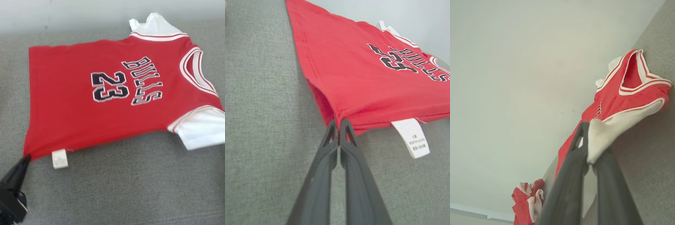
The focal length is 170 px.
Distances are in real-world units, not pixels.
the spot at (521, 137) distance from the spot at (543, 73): 0.331m
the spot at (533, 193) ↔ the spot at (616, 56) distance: 0.537m
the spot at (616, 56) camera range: 0.557m
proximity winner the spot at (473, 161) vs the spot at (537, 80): the spot at (537, 80)
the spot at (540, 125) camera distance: 0.762m
